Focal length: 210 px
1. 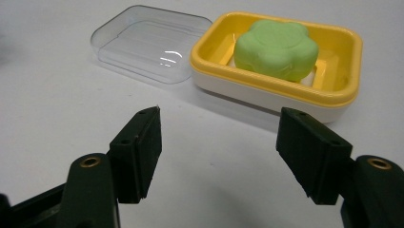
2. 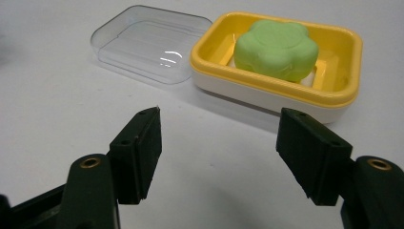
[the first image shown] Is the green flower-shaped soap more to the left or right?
Right.
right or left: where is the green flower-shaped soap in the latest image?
Right.
